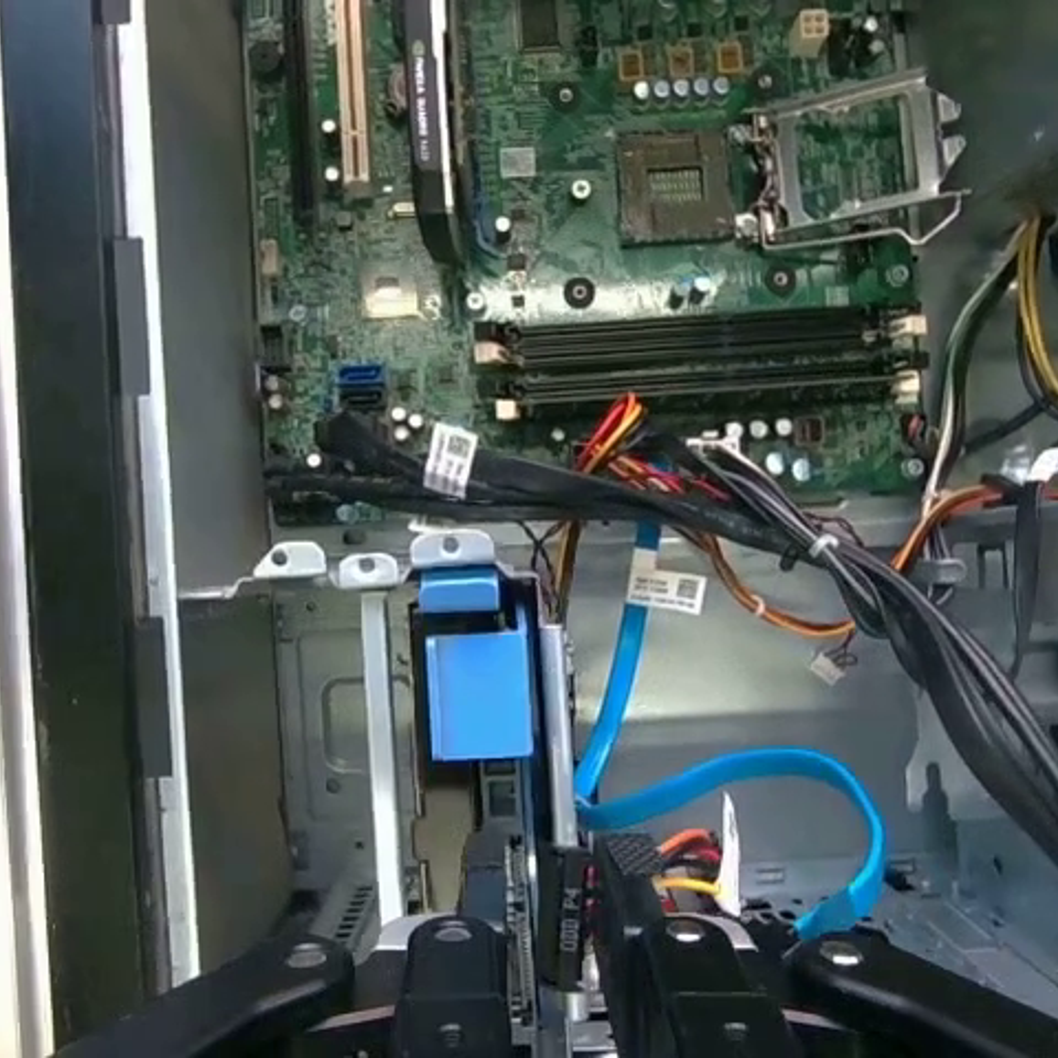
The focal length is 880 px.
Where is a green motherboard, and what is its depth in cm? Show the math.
Position in the image: (607, 274)
Edge pixels: (258, 249), (909, 249)
Apparent size = 909 - 258 = 651 px
True size ≈ 24.0 cm
Distance = focal length * true size / apparent size = 880 * 24.0 / 651 = 32.4 cm
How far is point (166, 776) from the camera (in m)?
0.173
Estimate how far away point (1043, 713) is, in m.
0.324
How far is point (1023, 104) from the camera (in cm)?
26.3
